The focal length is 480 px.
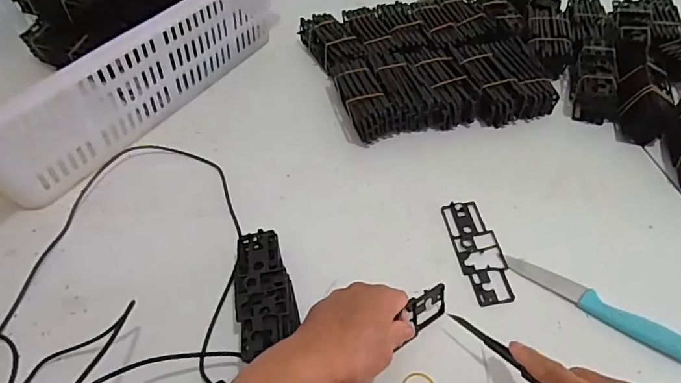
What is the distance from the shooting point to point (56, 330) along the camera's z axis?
459 millimetres

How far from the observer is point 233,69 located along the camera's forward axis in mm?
712

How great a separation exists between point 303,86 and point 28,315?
1.357 feet

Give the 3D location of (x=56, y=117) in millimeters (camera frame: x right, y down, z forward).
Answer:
(-285, -75, 506)

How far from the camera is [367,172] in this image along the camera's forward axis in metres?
0.56

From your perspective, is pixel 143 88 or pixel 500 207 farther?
pixel 143 88

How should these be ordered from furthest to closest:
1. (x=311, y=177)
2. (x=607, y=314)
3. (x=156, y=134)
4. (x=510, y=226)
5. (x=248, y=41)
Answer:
(x=248, y=41) > (x=156, y=134) > (x=311, y=177) > (x=510, y=226) > (x=607, y=314)

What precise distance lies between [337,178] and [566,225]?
257 millimetres

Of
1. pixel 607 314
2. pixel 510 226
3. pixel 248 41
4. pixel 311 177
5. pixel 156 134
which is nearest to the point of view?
pixel 607 314

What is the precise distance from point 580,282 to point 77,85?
53.7 cm

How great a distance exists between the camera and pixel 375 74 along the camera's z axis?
61.3 cm

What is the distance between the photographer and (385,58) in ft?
2.10

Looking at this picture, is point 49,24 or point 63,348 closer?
point 63,348

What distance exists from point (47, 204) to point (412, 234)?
1.349 ft

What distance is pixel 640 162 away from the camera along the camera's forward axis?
0.54 meters

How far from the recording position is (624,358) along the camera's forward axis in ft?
1.29

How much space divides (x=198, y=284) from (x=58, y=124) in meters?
0.22

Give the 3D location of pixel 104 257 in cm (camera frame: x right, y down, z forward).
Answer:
(-23.8, 6.7, 50.6)

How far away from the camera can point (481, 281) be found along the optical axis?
0.45 meters

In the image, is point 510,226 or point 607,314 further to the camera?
point 510,226

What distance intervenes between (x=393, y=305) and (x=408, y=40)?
42.9 centimetres

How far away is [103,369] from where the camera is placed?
0.42 metres

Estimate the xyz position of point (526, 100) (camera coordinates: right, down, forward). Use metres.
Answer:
(0.230, -0.112, 0.569)
